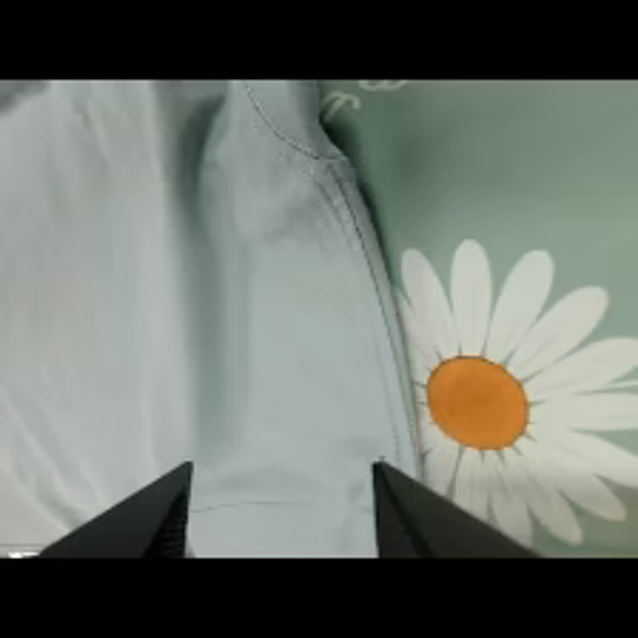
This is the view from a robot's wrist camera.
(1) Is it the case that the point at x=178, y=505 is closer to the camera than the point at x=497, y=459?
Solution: yes
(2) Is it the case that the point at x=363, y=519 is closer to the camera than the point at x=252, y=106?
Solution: no
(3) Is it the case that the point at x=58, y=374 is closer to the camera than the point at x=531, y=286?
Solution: no
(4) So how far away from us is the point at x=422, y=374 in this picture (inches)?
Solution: 10.2
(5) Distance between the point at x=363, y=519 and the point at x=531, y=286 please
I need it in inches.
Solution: 5.6
